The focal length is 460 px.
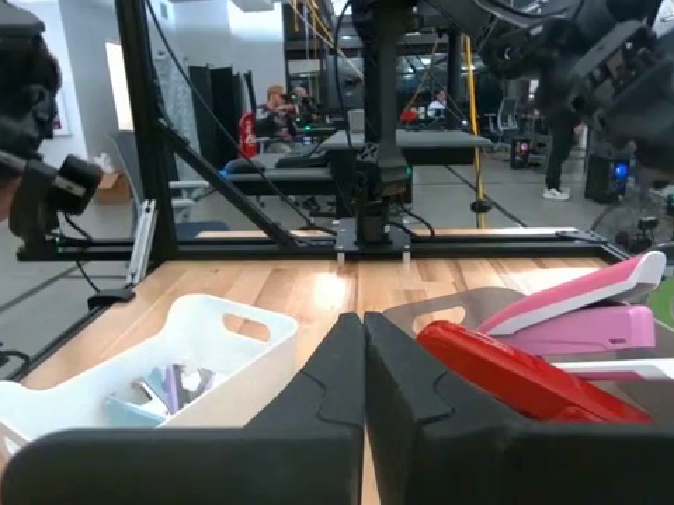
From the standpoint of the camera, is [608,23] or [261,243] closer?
[608,23]

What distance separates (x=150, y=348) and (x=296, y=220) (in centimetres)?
87.4

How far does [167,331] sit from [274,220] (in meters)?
0.387

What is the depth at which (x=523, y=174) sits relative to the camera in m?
5.324

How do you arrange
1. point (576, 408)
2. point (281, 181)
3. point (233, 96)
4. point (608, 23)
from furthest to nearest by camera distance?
1. point (233, 96)
2. point (281, 181)
3. point (608, 23)
4. point (576, 408)

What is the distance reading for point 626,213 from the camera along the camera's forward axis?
8.899 feet

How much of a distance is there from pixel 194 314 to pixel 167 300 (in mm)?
222

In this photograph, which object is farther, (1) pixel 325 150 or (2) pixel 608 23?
(1) pixel 325 150

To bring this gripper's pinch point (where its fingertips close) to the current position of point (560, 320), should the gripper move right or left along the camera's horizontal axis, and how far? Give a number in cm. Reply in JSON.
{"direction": "right", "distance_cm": 15.7}

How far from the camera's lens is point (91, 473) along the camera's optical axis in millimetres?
35

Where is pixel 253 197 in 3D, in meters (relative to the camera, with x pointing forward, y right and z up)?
(1.232, -0.228, 0.150)

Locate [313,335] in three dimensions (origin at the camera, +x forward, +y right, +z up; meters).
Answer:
(0.516, -0.027, -0.095)

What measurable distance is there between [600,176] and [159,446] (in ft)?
15.112

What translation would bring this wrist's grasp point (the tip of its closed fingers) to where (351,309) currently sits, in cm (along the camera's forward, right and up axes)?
(46.9, 1.1, -5.3)

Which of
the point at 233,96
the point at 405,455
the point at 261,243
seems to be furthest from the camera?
the point at 233,96

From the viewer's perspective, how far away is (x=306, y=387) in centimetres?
6.8

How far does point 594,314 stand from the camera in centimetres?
32.0

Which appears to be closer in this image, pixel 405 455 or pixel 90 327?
pixel 405 455

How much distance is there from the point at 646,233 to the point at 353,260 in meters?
2.350

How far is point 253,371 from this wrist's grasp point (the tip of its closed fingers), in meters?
0.224

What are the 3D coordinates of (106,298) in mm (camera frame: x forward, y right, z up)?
(620, -321, -63)

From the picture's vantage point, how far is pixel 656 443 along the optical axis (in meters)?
0.036

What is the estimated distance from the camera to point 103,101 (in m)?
4.416

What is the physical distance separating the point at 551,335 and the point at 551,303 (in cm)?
2.4

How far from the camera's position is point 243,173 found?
1.245m

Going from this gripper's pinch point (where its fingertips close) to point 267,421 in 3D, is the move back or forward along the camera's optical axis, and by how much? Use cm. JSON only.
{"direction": "back", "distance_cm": 5.1}

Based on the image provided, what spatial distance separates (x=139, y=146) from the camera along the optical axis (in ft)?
2.348
